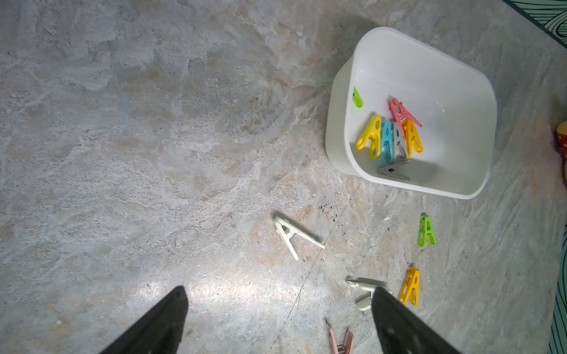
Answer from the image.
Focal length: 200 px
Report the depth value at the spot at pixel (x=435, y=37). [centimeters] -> 33.4 centimeters
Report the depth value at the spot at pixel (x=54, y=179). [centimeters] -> 19.1 centimeters
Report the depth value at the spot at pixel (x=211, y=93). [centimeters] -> 23.0 centimeters
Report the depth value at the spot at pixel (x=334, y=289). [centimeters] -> 28.5 centimeters
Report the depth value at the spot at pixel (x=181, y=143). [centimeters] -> 22.2 centimeters
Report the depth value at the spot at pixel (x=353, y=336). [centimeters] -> 28.5 centimeters
